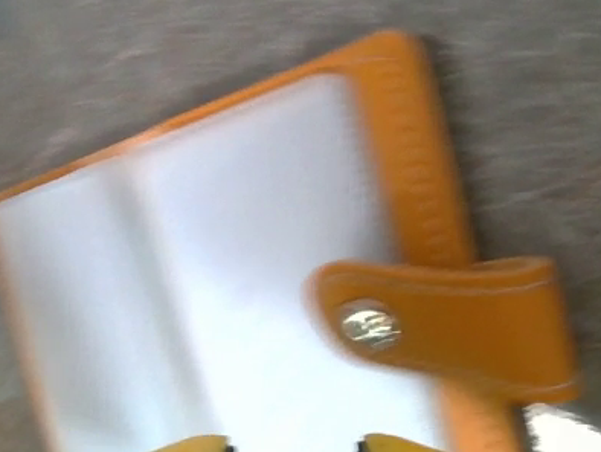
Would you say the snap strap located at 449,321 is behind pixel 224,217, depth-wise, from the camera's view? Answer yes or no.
no

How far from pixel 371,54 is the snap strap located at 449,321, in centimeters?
approx. 4.3 cm

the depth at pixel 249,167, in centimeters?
approx. 11.5 cm

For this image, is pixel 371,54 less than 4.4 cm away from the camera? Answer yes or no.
no

